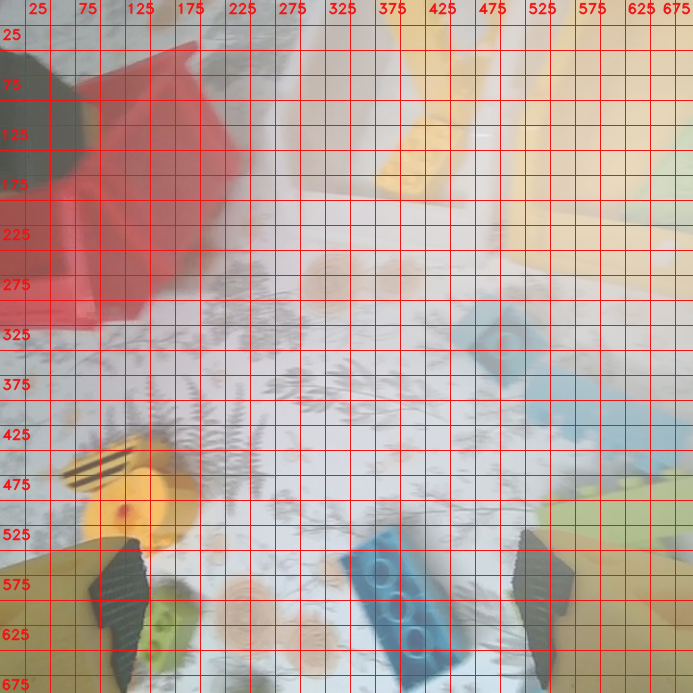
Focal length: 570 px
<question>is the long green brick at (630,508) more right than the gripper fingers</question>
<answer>Yes</answer>
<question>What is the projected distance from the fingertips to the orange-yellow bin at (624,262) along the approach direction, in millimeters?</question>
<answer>~163 millimeters</answer>
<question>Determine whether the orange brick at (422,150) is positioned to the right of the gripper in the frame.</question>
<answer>Yes</answer>
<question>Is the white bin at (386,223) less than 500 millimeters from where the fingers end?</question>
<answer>Yes</answer>
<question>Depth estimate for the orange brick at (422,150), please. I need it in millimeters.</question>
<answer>~315 millimeters</answer>
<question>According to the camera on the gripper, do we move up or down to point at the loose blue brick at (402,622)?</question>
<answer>Down</answer>
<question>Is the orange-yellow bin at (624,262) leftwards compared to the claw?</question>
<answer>No</answer>
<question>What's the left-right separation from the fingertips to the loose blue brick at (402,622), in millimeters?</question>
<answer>35 millimeters right</answer>
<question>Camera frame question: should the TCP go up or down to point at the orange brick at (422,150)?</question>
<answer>Up</answer>
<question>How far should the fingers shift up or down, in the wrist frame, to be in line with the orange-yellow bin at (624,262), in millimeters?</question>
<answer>3 millimeters up</answer>
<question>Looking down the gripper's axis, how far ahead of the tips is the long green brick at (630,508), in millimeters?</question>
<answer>~100 millimeters</answer>
